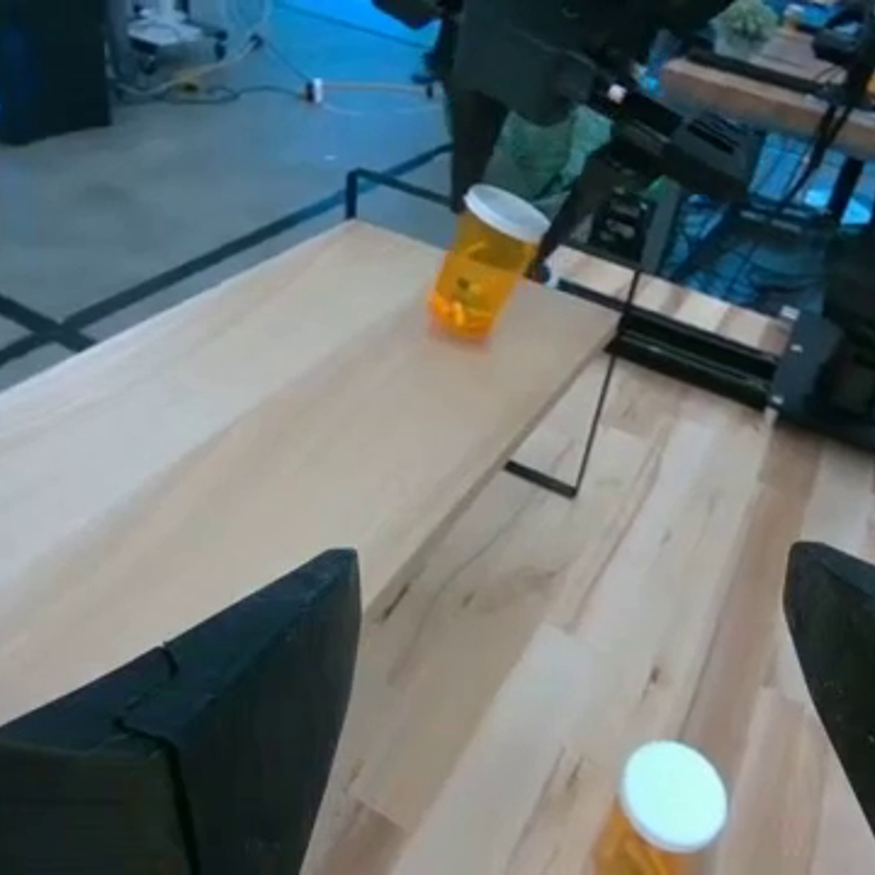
Q1. The orange bottle near x=664, y=827 on the left side of the tool?
A1. no

Q2. Measured only along the gripper's pointing direction, how far away from the fingertips is the white round cap near x=511, y=217? No need to be exact. Answer in a sentence.
A2. The forward distance from the fingertips along the gripper's axis to the white round cap near x=511, y=217 is 0.30 metres.

Q3. what correction lines the end effector up with the white round cap near x=511, y=217? horizontal and vertical
No need to be exact. Answer in a sentence.
A3. Lining up the fingers on the white round cap near x=511, y=217 means moving them 0.01 metres left and 0.03 metres up.

Q4. Looking through the gripper camera, what's the vertical distance between the gripper's aim line and the orange bottle near x=664, y=827? No need to be exact. Answer in a sentence.
A4. In the end effector frame, the vertical misalignment between the approach axis and the orange bottle near x=664, y=827 is 0.19 metres down.

Q5. Along the line the hand is pointing, how far ahead of the fingertips does the orange bottle near x=664, y=827 lie? No need to be exact. Answer in a sentence.
A5. The approach-axis offset between the TCP and the orange bottle near x=664, y=827 is 0.15 metres.

